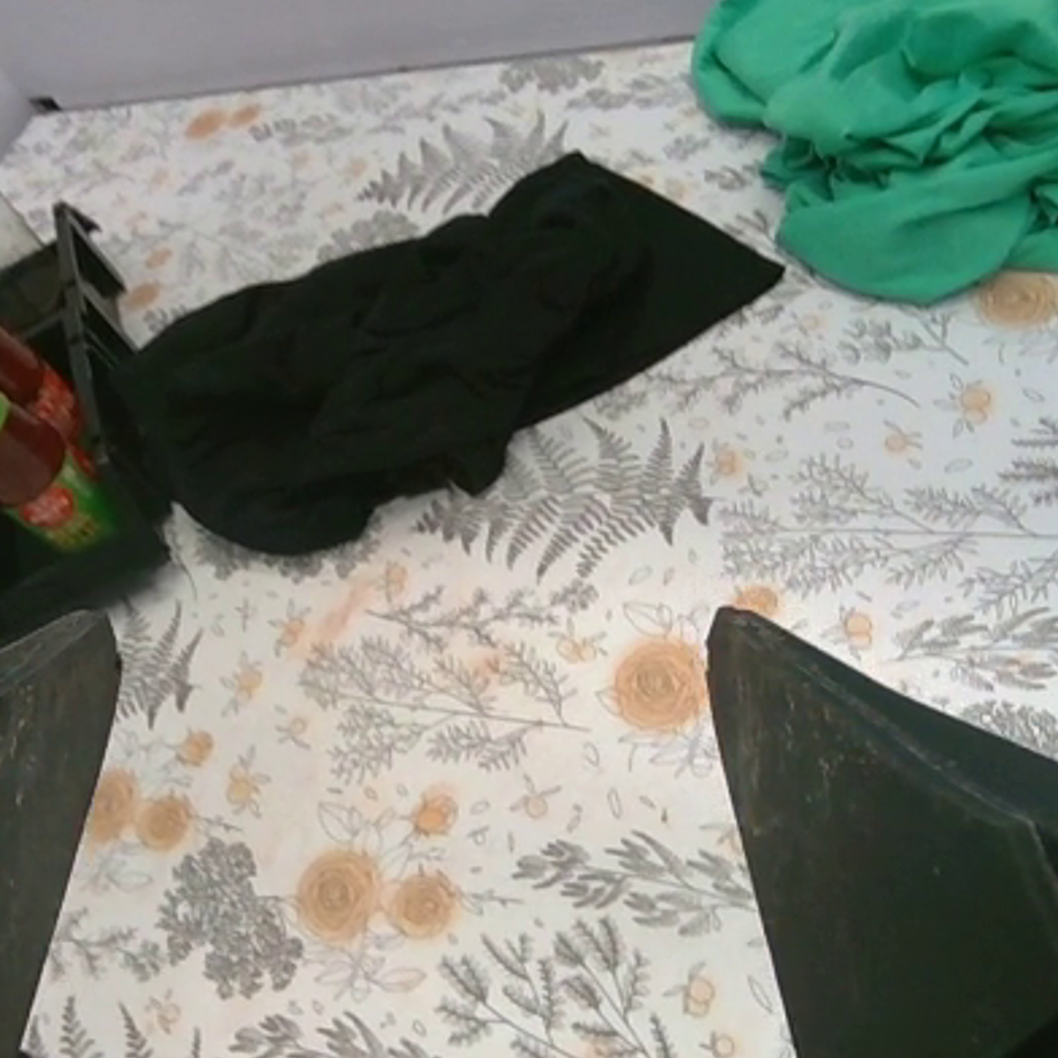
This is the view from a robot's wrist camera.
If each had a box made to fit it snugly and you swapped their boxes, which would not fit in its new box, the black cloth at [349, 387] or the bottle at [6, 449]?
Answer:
The black cloth
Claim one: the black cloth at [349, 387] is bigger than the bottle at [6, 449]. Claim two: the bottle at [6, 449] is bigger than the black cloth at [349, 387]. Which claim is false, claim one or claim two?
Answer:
Claim two
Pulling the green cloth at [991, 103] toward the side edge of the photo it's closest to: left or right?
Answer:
Right
